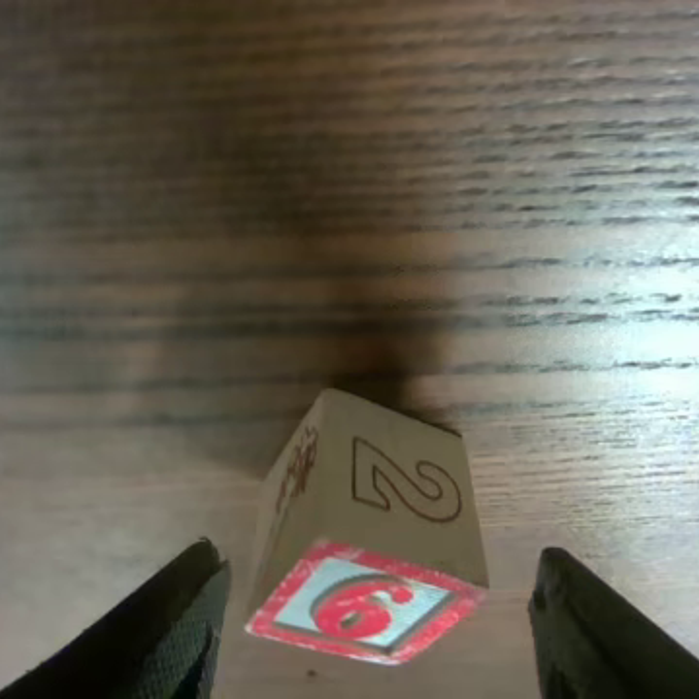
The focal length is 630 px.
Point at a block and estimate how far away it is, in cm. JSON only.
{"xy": [369, 579], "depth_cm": 9.0}
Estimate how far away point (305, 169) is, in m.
0.083
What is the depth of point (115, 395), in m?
0.108
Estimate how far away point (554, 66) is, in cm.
7.6
